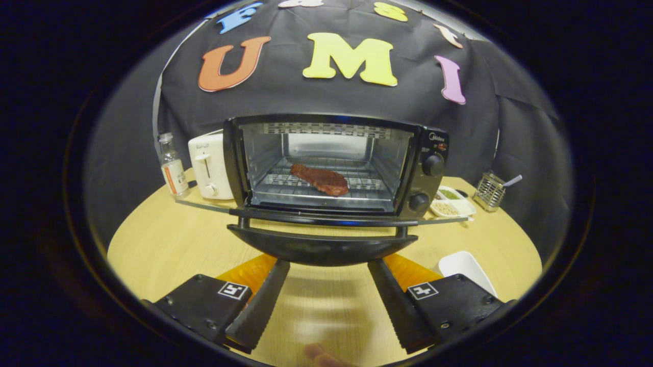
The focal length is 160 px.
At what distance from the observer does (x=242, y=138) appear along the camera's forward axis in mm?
217

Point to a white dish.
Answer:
(461,265)

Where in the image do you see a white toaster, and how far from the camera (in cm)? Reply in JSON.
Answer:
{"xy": [209, 168], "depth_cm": 27.7}

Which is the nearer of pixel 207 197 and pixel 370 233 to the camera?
pixel 370 233

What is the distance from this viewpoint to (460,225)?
26.6 centimetres

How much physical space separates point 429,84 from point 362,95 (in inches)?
12.82

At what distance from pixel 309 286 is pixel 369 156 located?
0.382 meters

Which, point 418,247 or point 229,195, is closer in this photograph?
point 418,247

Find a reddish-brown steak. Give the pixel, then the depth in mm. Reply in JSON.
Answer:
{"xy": [321, 179], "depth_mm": 289}

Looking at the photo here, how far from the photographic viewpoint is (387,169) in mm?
308

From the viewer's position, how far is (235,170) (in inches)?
9.03

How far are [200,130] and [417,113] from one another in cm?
90.8

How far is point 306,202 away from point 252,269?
0.625 feet

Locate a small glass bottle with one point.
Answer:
[172, 165]

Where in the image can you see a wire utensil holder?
(490, 191)

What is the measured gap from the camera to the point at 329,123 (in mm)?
200

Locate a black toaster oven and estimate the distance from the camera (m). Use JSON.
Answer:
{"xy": [428, 168], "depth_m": 0.210}

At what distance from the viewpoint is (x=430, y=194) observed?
0.240 m

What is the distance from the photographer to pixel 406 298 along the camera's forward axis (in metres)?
0.060

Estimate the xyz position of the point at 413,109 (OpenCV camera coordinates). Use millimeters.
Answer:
(328, -346, 527)

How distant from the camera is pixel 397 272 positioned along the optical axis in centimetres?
9.3

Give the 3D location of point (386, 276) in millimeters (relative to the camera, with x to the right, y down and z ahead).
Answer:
(38, 72, 91)

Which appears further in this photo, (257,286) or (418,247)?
(418,247)
